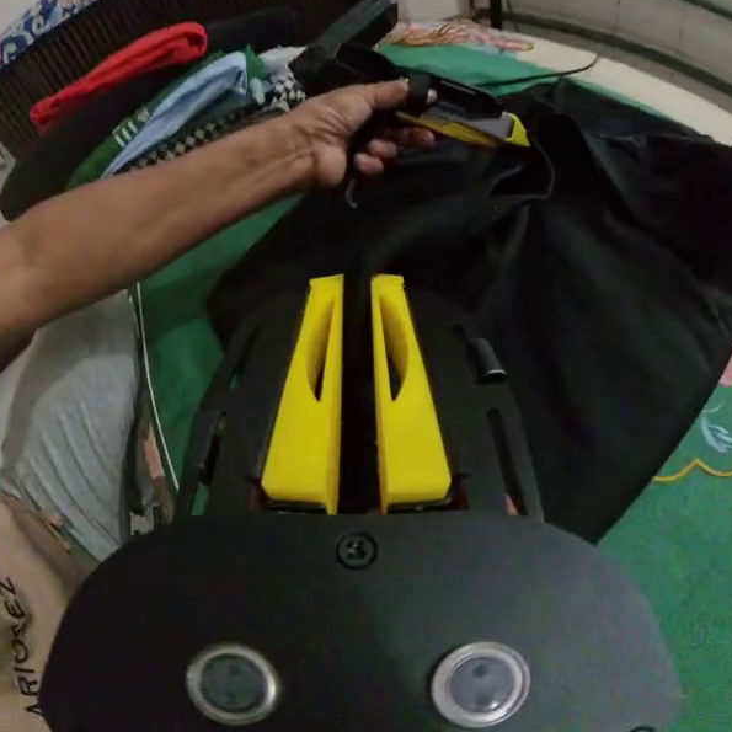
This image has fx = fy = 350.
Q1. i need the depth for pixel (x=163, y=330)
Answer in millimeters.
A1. around 331 mm

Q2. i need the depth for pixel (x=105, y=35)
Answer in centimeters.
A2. around 47.7 cm

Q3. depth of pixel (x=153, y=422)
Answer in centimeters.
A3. around 28.7 cm

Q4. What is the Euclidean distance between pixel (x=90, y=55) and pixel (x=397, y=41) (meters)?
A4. around 0.873 m

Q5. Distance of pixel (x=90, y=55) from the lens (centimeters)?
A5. around 50.4 cm

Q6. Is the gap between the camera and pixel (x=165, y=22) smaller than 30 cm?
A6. no

